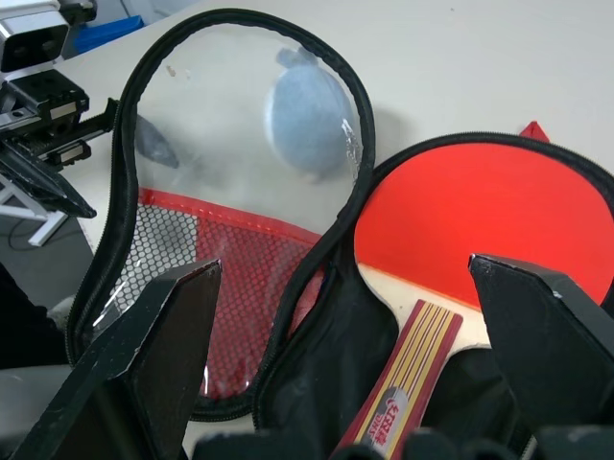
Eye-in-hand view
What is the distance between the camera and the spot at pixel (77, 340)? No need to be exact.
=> 20 centimeters
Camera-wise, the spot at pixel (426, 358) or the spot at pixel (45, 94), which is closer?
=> the spot at pixel (426, 358)
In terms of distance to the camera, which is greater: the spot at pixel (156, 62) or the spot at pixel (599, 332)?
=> the spot at pixel (156, 62)
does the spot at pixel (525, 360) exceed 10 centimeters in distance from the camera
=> no
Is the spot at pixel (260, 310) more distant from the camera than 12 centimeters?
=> yes
